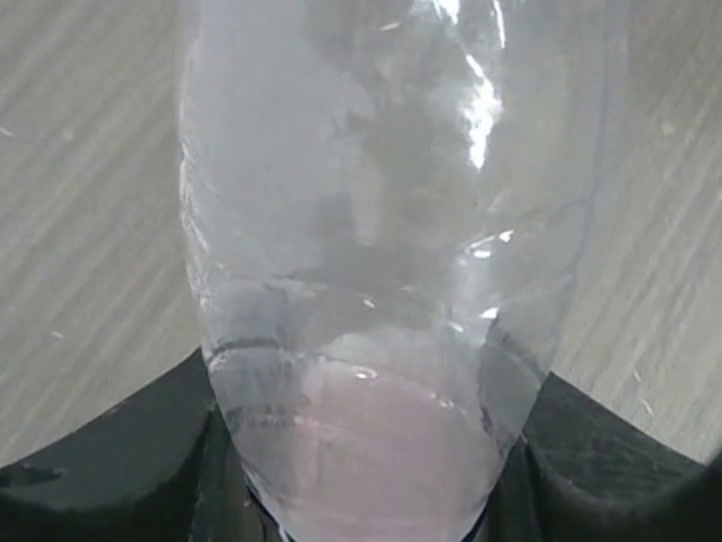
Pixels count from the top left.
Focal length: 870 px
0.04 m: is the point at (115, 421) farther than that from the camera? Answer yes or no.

yes

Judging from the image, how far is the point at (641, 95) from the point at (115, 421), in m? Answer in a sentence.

The point at (641, 95) and the point at (115, 421) sit about 0.264 m from each other.

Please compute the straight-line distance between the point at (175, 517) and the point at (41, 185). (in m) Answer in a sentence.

Going straight from the point at (175, 517) to the point at (41, 185) covers 0.269 m.

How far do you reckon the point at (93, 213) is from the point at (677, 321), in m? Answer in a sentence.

The distance from the point at (93, 213) to the point at (677, 321) is 0.206 m.

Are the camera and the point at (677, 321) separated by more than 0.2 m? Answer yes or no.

yes

